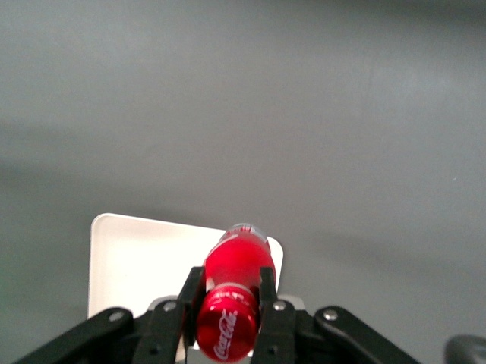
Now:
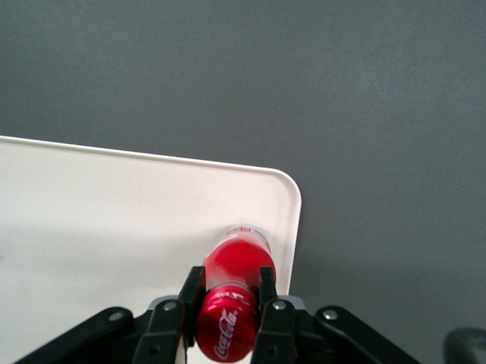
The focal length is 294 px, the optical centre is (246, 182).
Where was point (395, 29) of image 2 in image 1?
[338, 161]
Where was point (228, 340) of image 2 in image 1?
moved
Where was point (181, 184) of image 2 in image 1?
[216, 242]
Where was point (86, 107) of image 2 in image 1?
[165, 202]
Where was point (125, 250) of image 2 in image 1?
[186, 275]
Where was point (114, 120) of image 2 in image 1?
[180, 209]
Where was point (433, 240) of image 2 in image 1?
[361, 276]
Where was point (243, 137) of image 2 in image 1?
[250, 219]
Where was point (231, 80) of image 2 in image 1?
[243, 189]
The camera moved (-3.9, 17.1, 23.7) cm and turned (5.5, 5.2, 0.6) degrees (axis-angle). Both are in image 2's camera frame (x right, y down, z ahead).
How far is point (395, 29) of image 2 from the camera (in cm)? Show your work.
In image 1: (338, 161)
Lens distortion: small
Corrected for the turn = (338, 161) rotated by (-5.5, -5.2, -0.6) degrees = (309, 189)
Disparity in y = 189 - 29 = 160 px
Pixels from centre = 189 - 182 = 7 px
Depth = (focal length · move down - pixels from centre · move ahead) / disparity = (294 · 17.1 - 7 · 23.7) / 160 = (5027.4 - 165.9) / 160 = 4861.5 / 160 = 30.4 cm
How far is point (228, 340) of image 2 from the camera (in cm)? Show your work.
In image 1: it moved, so can't triangulate
Depth by eye ≈ 12.3 cm
